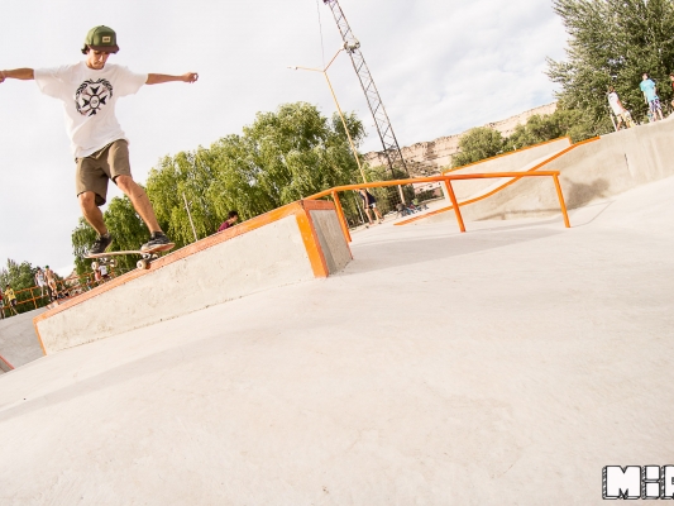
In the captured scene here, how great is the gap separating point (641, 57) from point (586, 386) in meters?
28.4

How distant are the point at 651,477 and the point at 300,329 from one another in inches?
69.0

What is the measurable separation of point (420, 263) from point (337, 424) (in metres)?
2.68

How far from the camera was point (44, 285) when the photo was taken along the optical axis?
62.2 ft

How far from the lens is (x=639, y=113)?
24161mm

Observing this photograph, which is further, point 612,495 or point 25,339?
point 25,339

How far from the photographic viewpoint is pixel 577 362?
1833 mm

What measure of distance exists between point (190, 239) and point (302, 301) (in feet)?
95.6

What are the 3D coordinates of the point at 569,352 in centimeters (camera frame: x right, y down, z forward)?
(104, 44, 193)

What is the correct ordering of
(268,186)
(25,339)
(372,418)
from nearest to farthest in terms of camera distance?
1. (372,418)
2. (25,339)
3. (268,186)

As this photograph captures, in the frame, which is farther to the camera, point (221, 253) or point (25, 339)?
point (25, 339)

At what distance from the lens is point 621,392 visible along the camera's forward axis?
1.59 meters

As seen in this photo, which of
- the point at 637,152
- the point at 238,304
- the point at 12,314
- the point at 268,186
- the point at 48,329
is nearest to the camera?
the point at 238,304

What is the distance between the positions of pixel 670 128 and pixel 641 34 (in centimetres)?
1754

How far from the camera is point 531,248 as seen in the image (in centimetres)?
471

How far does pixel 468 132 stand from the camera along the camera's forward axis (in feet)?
208

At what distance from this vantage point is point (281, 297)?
11.1ft

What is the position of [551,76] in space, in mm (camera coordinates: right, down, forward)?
(12531, -10285, 25195)

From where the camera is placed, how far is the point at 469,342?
2.09 metres

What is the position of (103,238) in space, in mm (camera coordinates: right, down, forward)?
(-2323, -145, 4311)

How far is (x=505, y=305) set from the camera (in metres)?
2.61

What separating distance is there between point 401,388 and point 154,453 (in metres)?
0.96

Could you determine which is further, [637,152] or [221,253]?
[637,152]
